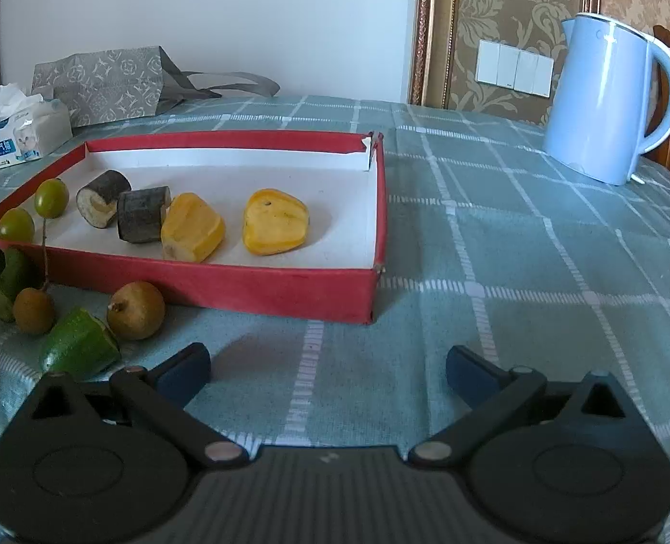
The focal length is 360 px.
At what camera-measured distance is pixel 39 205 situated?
0.728ft

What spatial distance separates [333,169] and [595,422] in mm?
287

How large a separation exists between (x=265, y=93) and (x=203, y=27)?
28.3cm

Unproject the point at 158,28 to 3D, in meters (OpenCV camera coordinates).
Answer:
(-0.410, -0.564, 0.614)

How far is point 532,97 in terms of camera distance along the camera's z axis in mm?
592

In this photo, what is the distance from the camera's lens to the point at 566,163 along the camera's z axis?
399 millimetres

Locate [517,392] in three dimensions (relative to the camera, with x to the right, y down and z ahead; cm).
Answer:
(4.5, 2.9, 7.6)

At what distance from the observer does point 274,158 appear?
0.310 meters

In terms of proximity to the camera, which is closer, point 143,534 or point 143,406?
point 143,534

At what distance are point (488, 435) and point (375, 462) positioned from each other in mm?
25

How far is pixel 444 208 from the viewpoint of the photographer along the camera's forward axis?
27.3 cm

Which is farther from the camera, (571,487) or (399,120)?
(399,120)

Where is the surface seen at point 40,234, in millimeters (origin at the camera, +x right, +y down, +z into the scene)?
(-242, -29, 219)

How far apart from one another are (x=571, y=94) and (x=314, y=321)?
46.5 cm

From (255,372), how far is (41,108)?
52.0cm

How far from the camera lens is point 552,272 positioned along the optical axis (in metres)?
0.215

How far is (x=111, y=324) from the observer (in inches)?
5.70

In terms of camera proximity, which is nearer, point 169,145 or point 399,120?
point 169,145

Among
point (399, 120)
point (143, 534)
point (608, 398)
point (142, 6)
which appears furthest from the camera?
point (142, 6)

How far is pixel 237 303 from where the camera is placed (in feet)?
0.556

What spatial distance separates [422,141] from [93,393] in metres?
0.416

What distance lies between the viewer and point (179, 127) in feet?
1.393

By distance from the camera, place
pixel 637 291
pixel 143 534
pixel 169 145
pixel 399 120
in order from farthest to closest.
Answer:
pixel 399 120 → pixel 169 145 → pixel 637 291 → pixel 143 534
